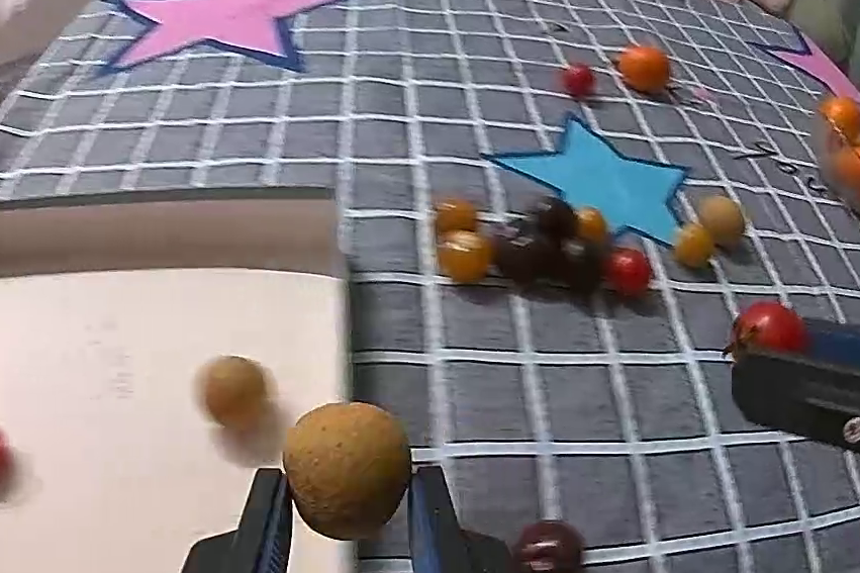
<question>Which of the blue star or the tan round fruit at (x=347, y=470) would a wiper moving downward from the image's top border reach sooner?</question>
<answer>the blue star</answer>
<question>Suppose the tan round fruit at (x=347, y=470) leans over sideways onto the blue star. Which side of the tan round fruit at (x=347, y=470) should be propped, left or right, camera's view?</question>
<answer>right</answer>
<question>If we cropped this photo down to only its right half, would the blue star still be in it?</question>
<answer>yes</answer>
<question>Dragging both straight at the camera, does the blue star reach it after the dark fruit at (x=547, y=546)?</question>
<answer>yes</answer>
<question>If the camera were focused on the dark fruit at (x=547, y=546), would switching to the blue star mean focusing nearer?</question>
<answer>no</answer>
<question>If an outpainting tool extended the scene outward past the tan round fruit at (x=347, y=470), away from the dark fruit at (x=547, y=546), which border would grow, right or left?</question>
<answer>left</answer>
